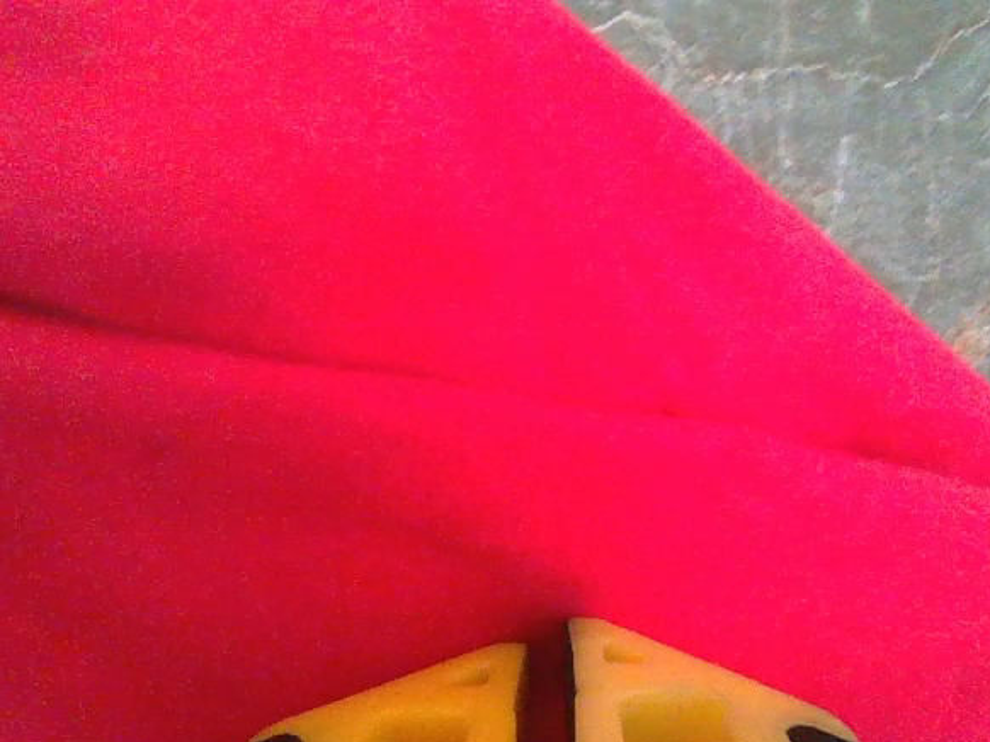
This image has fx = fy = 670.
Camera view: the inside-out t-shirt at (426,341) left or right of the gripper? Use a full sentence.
From the hand's current position, the inside-out t-shirt at (426,341) is to the left.

